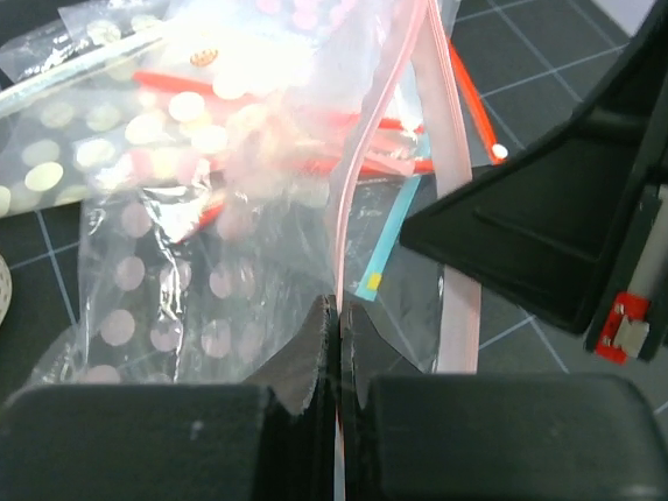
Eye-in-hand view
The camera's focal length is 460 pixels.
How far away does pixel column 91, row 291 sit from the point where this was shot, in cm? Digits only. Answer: 33.7
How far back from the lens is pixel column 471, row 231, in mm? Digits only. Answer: 164
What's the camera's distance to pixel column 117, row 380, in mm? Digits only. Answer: 308
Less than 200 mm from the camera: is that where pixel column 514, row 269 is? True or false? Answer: True
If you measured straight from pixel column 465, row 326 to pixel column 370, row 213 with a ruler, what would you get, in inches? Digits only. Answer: 8.9
